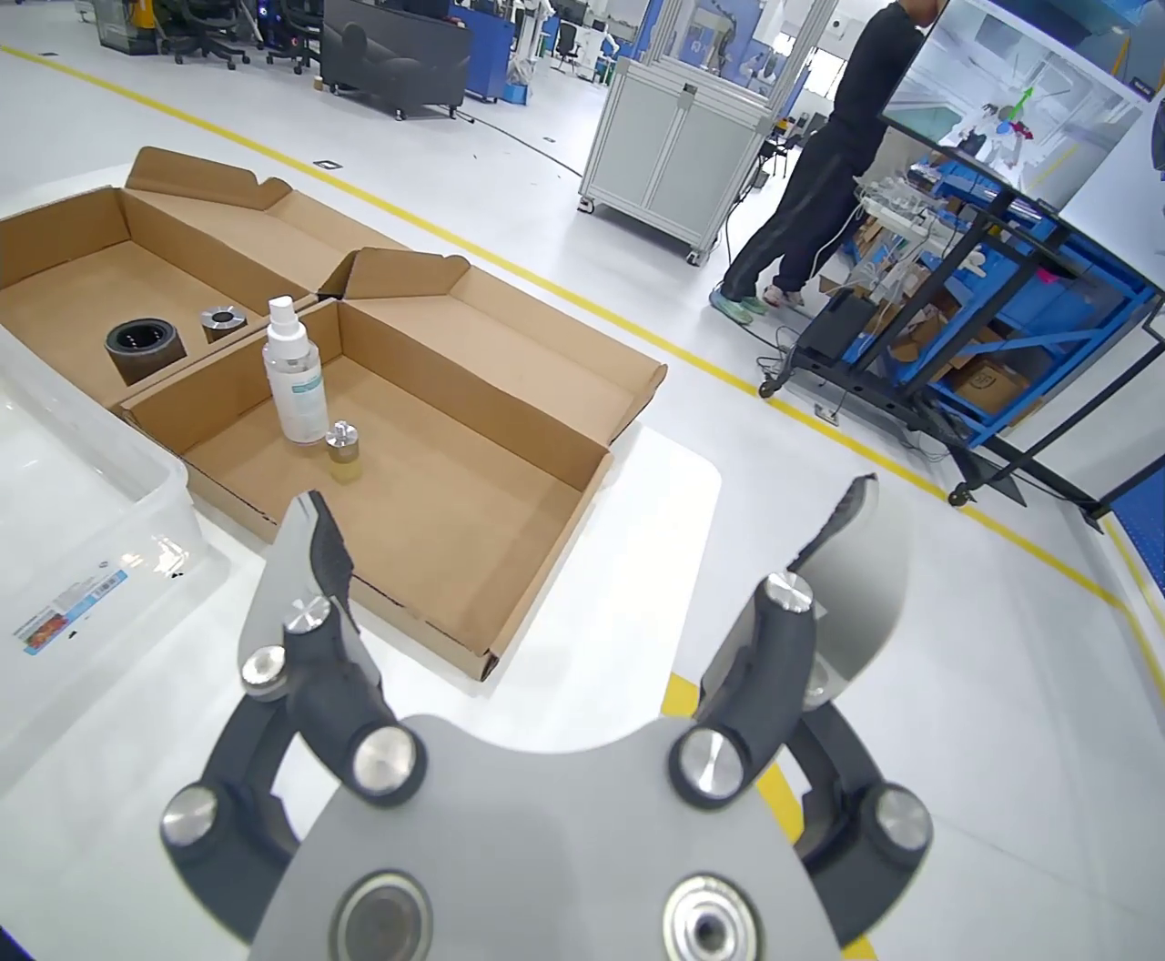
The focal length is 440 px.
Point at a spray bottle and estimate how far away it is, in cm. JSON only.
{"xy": [292, 371], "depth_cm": 33.8}
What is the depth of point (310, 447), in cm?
39.8
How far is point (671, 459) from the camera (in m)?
0.524
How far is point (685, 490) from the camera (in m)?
0.495
